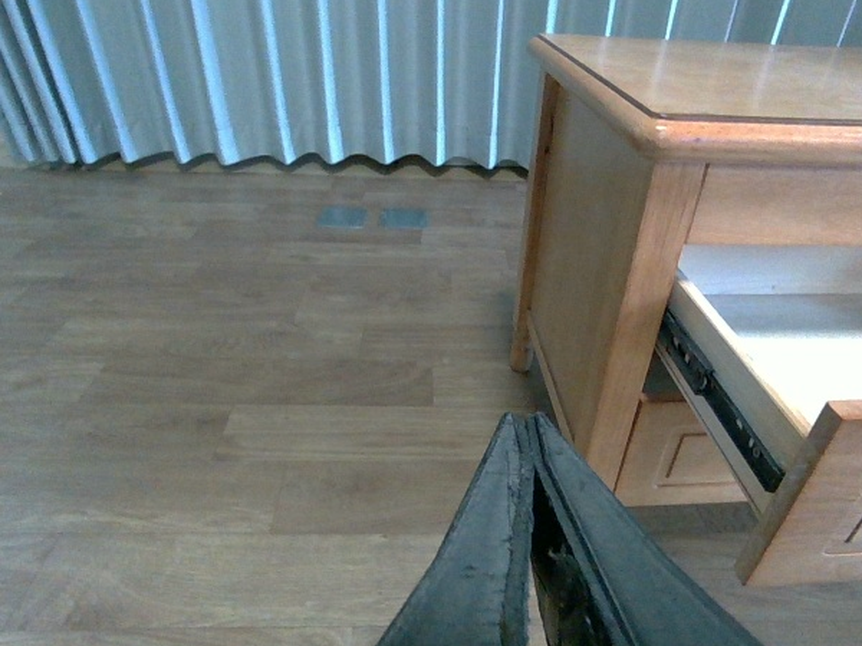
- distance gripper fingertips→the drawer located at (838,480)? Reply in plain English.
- roughly 277 mm
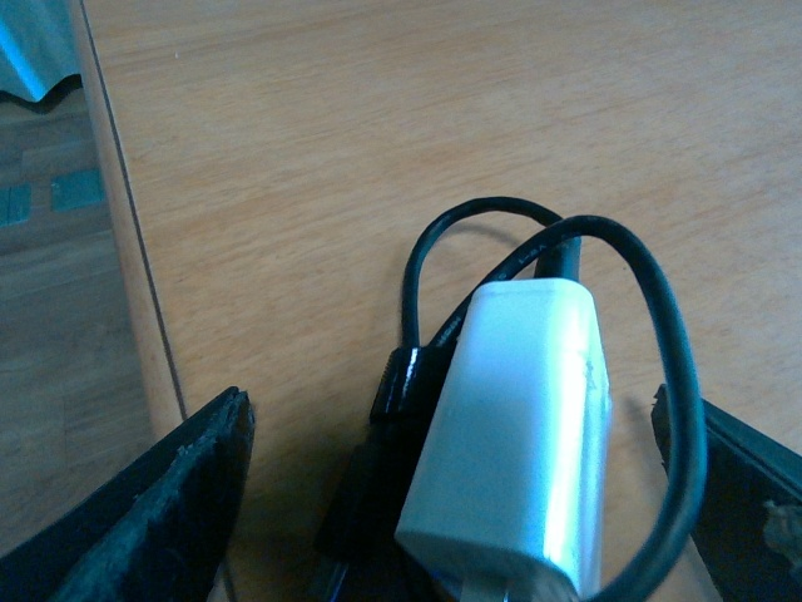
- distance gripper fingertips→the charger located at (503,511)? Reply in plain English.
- roughly 35 mm
